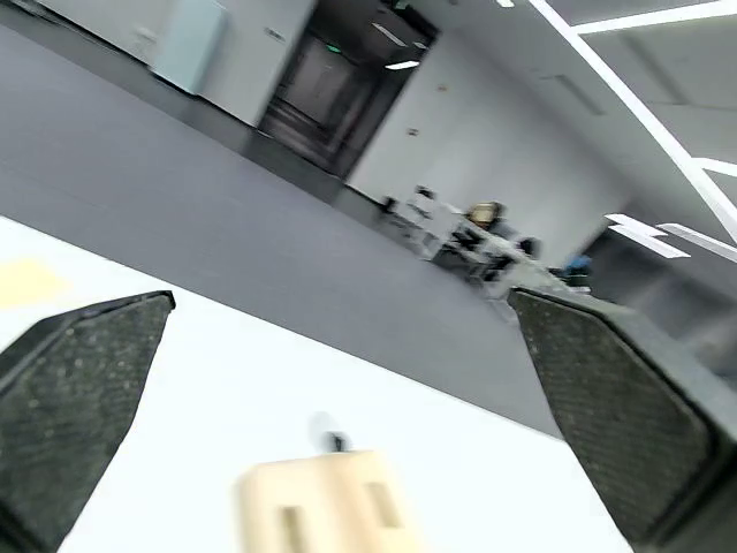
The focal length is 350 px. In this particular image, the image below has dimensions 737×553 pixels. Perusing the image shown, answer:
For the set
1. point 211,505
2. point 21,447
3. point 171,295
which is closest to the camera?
point 21,447

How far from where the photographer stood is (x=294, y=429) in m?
0.327

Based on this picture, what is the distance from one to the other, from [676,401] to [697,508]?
0.014m

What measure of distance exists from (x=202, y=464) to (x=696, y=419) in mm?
286

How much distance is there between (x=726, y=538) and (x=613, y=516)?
2.2 cm

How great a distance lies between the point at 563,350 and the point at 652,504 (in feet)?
0.093

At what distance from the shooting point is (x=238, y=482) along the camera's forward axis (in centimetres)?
25.8

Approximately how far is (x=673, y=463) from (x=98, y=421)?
9.8cm

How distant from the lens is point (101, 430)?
70mm

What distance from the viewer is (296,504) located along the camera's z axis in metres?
0.241

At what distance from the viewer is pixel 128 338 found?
0.077 metres

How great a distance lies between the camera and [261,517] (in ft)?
0.738

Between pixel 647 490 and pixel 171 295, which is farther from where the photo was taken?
pixel 171 295

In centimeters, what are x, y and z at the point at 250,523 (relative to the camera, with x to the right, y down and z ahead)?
(-7.1, 15.2, 22.4)

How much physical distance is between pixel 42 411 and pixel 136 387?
27 millimetres

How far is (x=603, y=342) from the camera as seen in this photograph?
6.2cm

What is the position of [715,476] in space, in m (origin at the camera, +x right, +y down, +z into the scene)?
(0.045, 0.024, 0.043)

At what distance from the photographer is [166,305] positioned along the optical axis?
0.093m

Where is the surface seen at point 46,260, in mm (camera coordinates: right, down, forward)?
(-288, -23, 318)

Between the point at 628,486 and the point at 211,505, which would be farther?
the point at 211,505

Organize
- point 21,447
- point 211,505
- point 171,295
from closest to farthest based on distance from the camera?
1. point 21,447
2. point 171,295
3. point 211,505

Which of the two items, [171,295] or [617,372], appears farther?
[171,295]

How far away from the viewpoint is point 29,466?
0.171ft
